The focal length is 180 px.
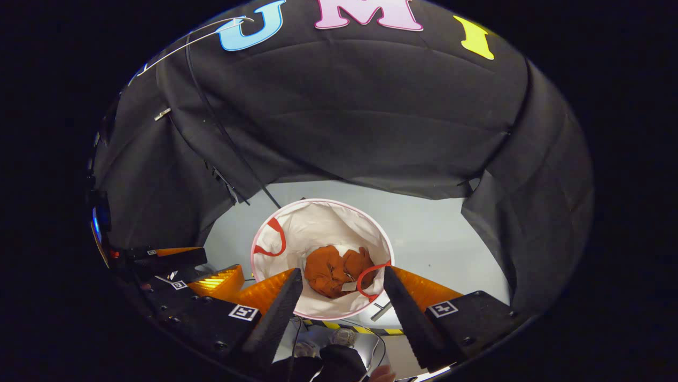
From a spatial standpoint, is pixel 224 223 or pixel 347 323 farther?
pixel 224 223

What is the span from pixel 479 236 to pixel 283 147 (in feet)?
4.224

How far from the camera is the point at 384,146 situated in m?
0.742

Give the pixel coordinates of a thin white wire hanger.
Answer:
(194, 38)

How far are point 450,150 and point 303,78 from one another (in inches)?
28.70

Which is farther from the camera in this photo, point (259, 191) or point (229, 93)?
point (259, 191)

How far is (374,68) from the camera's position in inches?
16.03

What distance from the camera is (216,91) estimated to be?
1.602 feet

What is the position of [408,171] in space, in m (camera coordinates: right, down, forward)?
(0.383, -0.123, 0.877)

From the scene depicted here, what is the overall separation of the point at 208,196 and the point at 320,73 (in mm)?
1215

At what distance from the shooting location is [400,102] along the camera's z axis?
0.518 metres

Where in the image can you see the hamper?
(312, 223)

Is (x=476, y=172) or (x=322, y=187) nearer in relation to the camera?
(x=476, y=172)

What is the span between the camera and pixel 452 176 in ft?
2.775

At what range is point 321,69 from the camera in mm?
433

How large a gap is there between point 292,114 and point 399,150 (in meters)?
0.513

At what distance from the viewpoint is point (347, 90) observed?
50.4cm

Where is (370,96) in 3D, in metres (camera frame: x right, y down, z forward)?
(0.111, -0.382, 0.514)

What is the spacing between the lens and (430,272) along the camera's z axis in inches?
27.62
